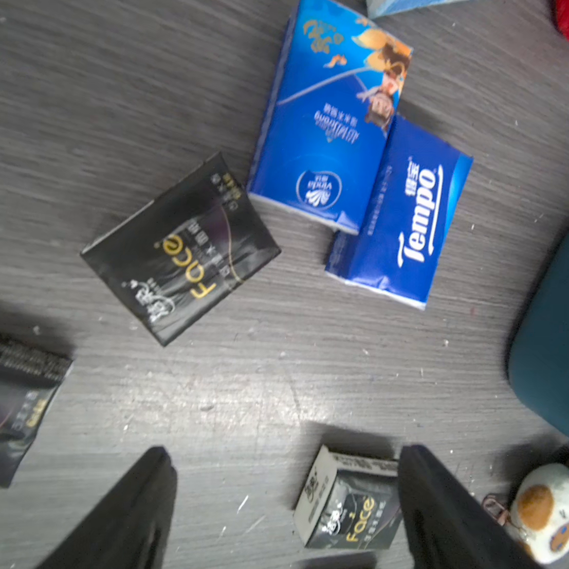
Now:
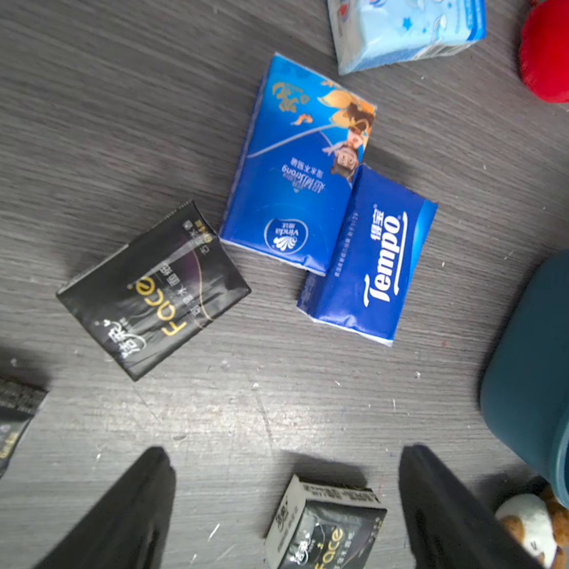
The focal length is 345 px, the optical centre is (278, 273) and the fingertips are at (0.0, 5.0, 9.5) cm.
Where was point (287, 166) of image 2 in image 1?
[320, 112]
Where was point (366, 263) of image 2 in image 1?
[401, 221]
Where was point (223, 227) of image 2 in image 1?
[252, 181]
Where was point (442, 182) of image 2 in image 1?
[472, 139]
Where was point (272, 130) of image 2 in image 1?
[304, 73]
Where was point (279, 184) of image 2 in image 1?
[311, 133]
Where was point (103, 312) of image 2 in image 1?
[130, 272]
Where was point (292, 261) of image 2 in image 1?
[324, 218]
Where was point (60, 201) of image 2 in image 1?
[79, 158]
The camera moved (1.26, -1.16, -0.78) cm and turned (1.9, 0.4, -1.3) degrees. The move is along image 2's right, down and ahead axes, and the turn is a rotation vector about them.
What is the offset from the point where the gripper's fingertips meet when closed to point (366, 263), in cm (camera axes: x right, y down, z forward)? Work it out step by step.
Same point in image 1: (401, 221)
Lens distortion: small
With the camera's turn undone = (401, 221) rotated by (-1.9, -0.4, 1.3) degrees = (399, 236)
Shift in x = 399 - 366 = 33 px
Pixels from centre = 399 - 278 = 121 px
Depth = (focal length * move right - pixels from centre * move ahead) / shift = (345 * 1.26 - 121 * (-0.78)) / 33 = (434.7 - (-94.38)) / 33 = 529.08 / 33 = 16.0 cm
Right of the camera = (x - centre x) * depth / focal length = (366 - 278) * 16.0 / 345 = 4.1 cm
Down from the camera = (y - centre y) * depth / focal length = (263 - 273) * 16.0 / 345 = -0.5 cm
Offset = (right, down, depth) - fingertips = (4.1, -0.5, 16.0) - (0.0, 5.0, 9.5) = (4.1, -5.5, 6.5) cm
Between the fingers? no
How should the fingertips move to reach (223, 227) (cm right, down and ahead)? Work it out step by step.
Same point in image 1: (252, 181)
Lens distortion: small
With the camera's turn undone = (252, 181) rotated by (-1.9, -0.4, 1.3) degrees = (252, 193)
Shift in y = 193 - 227 = -34 px
Pixels from centre = 193 - 273 = -80 px
Depth = (focal length * move down - pixels from centre * move ahead) / shift = (345 * (-1.16) - (-80) * (-0.78)) / (-34) = (-400.2 - 62.4) / (-34) = -462.6 / (-34) = 13.6 cm
Right of the camera = (x - centre x) * depth / focal length = (223 - 278) * 13.6 / 345 = -2.2 cm
Down from the camera = (y - centre y) * depth / focal length = (227 - 273) * 13.6 / 345 = -1.8 cm
Offset = (right, down, depth) - fingertips = (-2.2, -1.8, 13.6) - (0.0, 5.0, 9.5) = (-2.2, -6.8, 4.1) cm
Between the fingers? no
